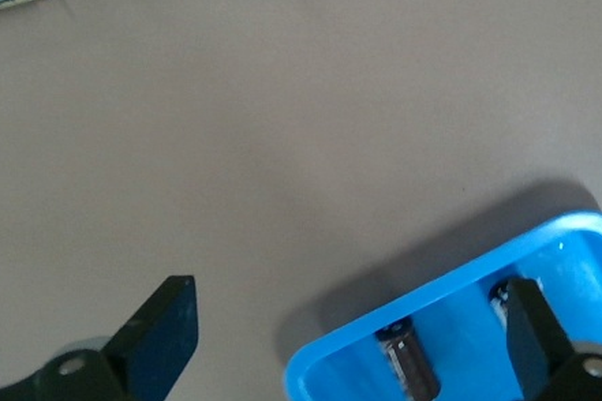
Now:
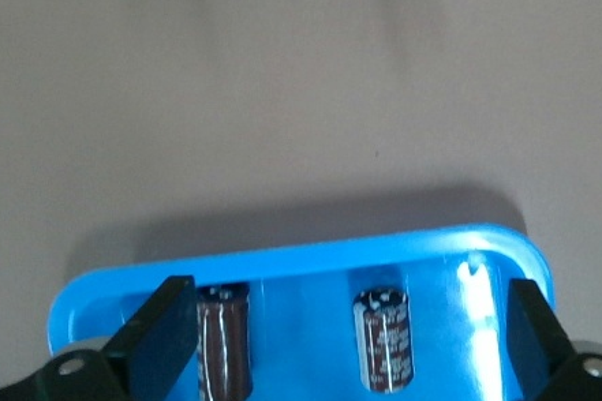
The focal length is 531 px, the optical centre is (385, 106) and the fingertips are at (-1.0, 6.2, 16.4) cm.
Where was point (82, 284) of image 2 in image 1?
[298, 360]
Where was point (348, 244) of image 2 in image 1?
[471, 264]
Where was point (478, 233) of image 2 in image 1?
[563, 223]
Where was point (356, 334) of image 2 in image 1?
[501, 323]
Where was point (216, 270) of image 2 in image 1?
[386, 317]
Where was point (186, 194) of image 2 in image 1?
[339, 268]
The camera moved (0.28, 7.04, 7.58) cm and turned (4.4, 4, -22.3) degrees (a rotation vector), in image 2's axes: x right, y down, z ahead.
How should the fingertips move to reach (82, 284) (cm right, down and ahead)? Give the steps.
Match in image 1: (298, 360)
Lens distortion: small
With the camera's turn undone = (298, 360) rotated by (-4.4, -4, 22.3) degrees = (152, 354)
Parallax in x = 152 − 82 = 70 px
Pixels from centre = 152 − 385 = -233 px
Depth = (focal length × move right − pixels from centre × move ahead) / parallax = (531 × 0.28 − (-233) × 7.58) / 70 = (148.68 − (-1766.14)) / 70 = 1914.82 / 70 = 27.4 cm
Right of the camera ≈ -15.8 cm
Down from the camera ≈ 9.3 cm
Offset = (right, down, depth) − fingertips = (-15.8, 9.3, 27.4) − (-1.0, 6.2, 16.4) = (-14.8, 3.1, 11.0) cm
Would the fingertips close on that exact spot? no
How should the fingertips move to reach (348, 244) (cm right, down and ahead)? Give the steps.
Match in image 1: (471, 264)
Lens distortion: small
With the camera's turn undone = (471, 264) rotated by (-4.4, -4, 22.3) degrees = (360, 322)
Parallax in y = 322 − 244 = 78 px
Pixels from centre = 322 − 106 = 216 px
Depth = (focal length × move down − pixels from centre × move ahead) / parallax = (531 × 7.04 − 216 × 7.58) / 78 = (3738.24 − 1637.28) / 78 = 2100.96 / 78 = 26.9 cm
Right of the camera = (x − centre x) × depth / focal length = (348 − 385) × 26.9 / 531 = -1.9 cm
Down from the camera = (y − centre y) × depth / focal length = (244 − 106) × 26.9 / 531 = 7.0 cm
Offset = (right, down, depth) − fingertips = (-1.9, 7.0, 26.9) − (-1.0, 6.2, 16.4) = (-0.9, 0.8, 10.5) cm
Would the fingertips close on that exact spot? no
